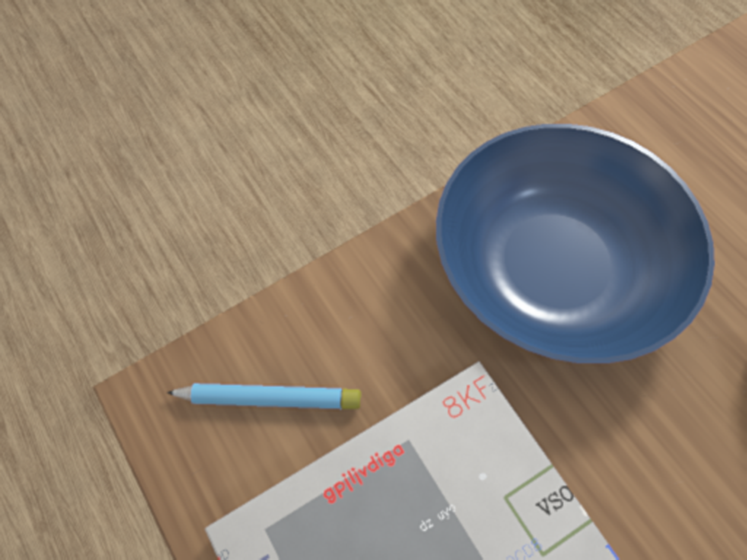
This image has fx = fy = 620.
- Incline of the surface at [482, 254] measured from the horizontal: 31°
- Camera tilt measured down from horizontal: 64°
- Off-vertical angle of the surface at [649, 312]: 46°
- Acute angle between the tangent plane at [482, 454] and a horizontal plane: 0°
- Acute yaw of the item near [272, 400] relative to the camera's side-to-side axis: 2°
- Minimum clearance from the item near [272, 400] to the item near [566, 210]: 7.6 centimetres
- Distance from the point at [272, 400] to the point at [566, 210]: 22.0 centimetres
